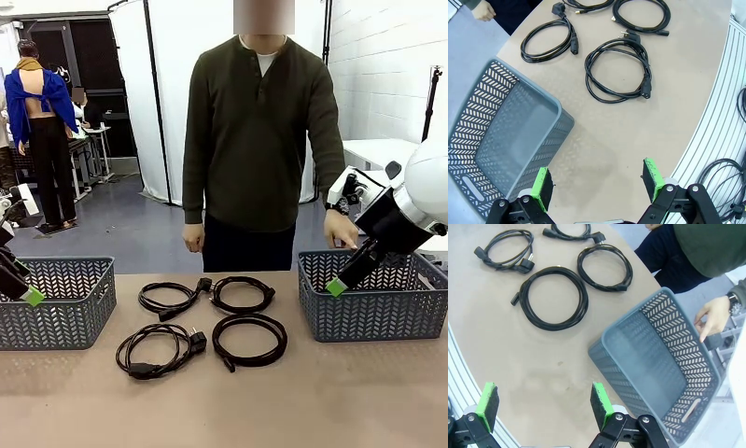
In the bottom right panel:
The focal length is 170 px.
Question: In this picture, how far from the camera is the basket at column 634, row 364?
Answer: 16.7 inches.

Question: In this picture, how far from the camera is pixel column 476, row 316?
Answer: 13.1 inches.

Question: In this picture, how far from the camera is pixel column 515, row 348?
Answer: 13.7 inches.

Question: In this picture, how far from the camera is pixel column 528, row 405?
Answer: 13.0 inches.

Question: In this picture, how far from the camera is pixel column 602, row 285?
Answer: 17.0 inches.

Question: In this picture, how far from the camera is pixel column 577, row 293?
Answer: 16.6 inches.

